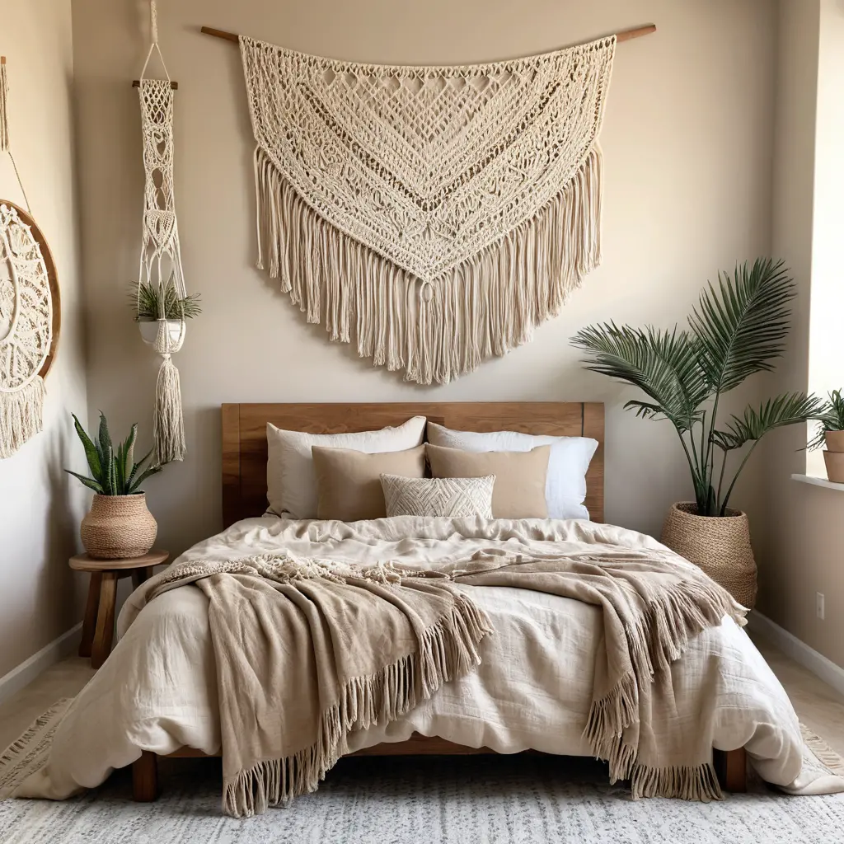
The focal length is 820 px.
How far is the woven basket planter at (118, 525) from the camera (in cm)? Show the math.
Edge pixels: (80, 525), (157, 525)
Actual size ≈ 29.9 cm
Size in the image = 157 - 80 = 77 px
Depth = focal length · actual size / size in the image = 820 · 29.9 / 77 = 318.4 cm
